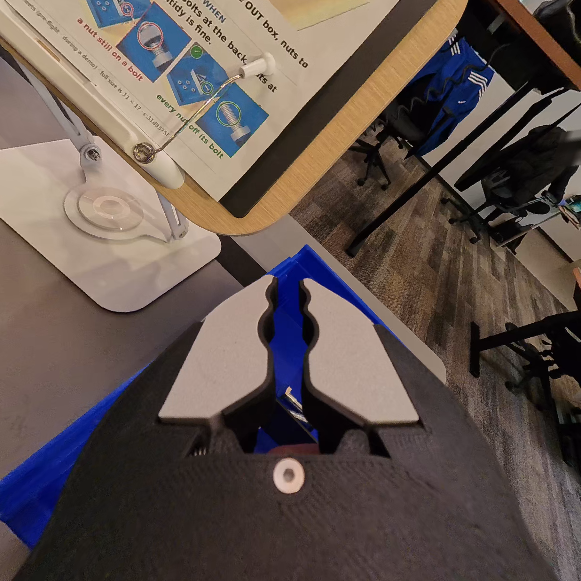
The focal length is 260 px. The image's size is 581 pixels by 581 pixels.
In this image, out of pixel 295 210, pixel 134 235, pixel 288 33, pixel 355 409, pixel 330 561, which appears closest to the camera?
pixel 330 561

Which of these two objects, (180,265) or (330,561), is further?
(180,265)

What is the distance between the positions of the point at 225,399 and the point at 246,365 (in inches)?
0.49

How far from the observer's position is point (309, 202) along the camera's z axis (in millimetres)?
1923

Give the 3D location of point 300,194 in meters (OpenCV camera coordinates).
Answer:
(0.006, -0.062, 0.167)

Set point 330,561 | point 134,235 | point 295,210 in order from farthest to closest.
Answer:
1. point 295,210
2. point 134,235
3. point 330,561

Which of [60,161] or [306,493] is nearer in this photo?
[306,493]

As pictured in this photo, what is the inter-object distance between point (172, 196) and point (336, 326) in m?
0.140

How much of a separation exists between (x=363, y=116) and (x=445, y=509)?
188mm

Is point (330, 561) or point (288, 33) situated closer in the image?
point (330, 561)

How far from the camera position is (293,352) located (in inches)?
13.29

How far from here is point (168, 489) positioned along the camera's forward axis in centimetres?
4.7

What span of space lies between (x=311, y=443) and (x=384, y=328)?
7.03 inches

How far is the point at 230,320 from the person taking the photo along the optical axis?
3.78 inches

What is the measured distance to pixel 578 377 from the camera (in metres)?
1.875

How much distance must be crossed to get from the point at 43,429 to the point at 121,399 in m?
0.210

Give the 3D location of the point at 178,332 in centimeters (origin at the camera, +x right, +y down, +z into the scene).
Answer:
(-12.3, 4.6, 28.0)

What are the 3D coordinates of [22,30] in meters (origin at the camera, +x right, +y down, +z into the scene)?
(-0.145, -0.140, 0.140)

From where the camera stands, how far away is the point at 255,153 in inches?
6.37

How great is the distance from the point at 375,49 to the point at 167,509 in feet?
0.744

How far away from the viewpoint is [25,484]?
129 mm

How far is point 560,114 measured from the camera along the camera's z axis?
2.861 metres

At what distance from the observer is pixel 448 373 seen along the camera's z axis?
1763mm
